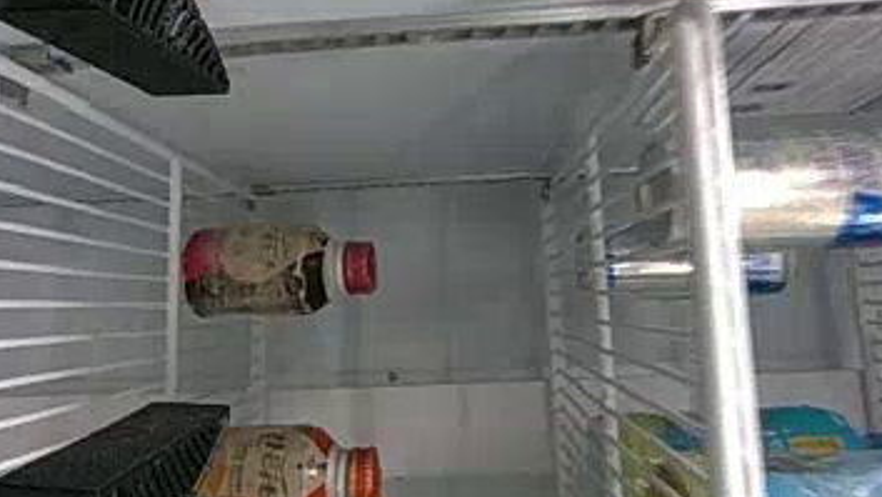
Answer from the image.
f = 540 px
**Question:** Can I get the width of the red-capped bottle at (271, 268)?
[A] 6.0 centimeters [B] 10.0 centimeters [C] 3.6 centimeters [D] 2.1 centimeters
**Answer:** [A] 6.0 centimeters

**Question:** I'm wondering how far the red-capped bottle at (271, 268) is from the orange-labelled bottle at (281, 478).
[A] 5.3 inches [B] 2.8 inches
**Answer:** [A] 5.3 inches

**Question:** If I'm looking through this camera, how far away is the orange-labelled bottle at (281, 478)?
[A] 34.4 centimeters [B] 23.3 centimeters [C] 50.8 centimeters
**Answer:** [A] 34.4 centimeters

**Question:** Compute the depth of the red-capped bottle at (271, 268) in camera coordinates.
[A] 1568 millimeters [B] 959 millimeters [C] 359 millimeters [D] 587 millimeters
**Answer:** [C] 359 millimeters

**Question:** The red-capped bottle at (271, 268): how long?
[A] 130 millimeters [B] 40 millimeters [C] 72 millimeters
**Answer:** [A] 130 millimeters

